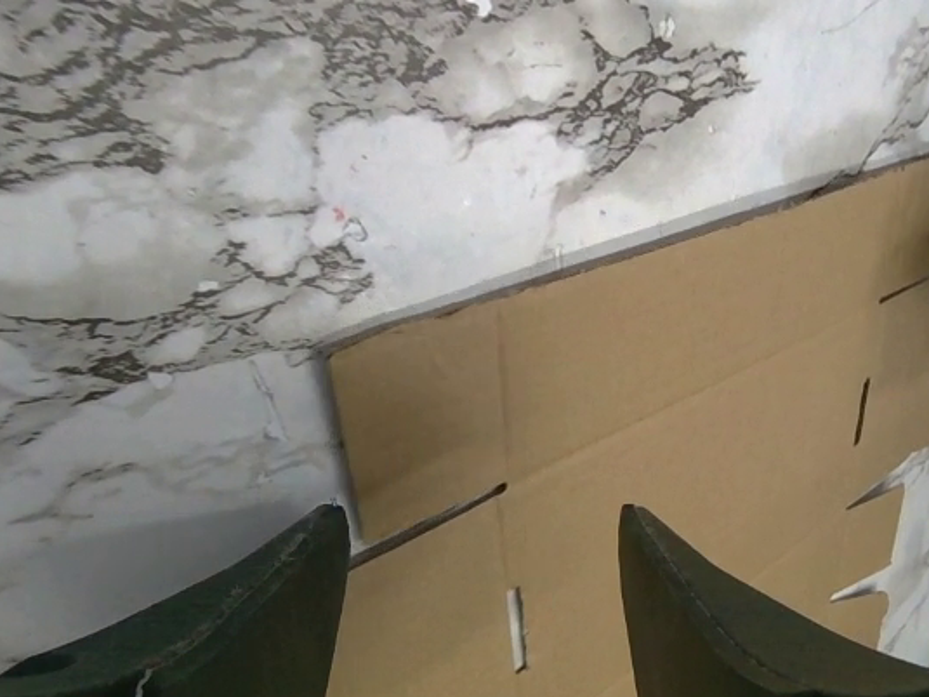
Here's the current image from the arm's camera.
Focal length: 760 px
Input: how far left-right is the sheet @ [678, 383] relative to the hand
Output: Right: 5.3cm
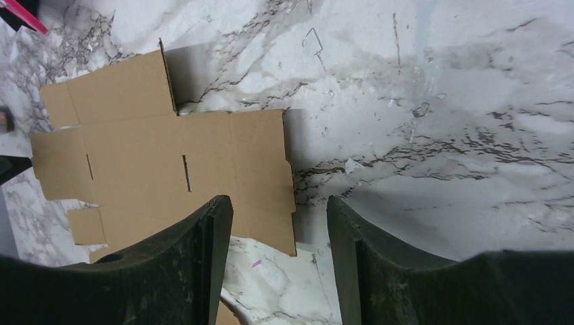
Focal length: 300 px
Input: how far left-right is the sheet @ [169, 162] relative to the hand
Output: Left: 9.0cm
